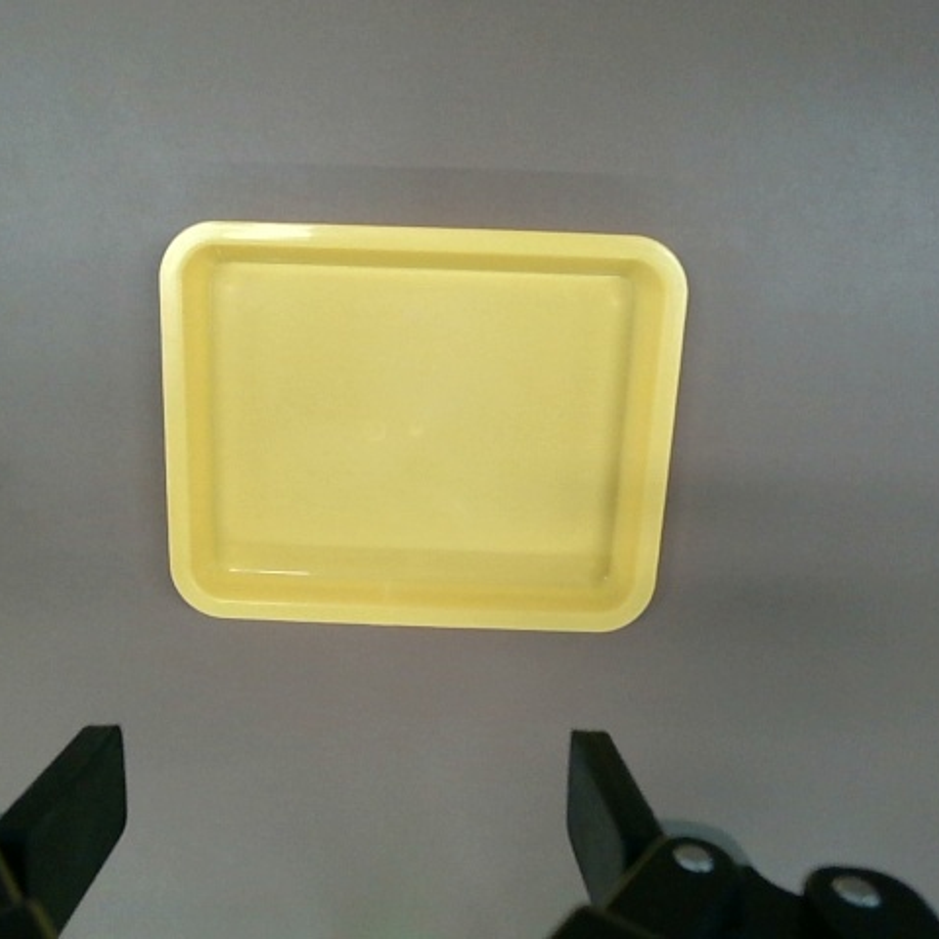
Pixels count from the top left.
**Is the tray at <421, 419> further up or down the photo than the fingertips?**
up

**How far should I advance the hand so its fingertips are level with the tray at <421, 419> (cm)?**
36.6

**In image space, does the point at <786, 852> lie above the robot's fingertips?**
no

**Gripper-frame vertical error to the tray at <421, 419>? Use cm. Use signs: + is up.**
5.4

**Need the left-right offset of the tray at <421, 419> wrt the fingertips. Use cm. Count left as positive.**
-2.5

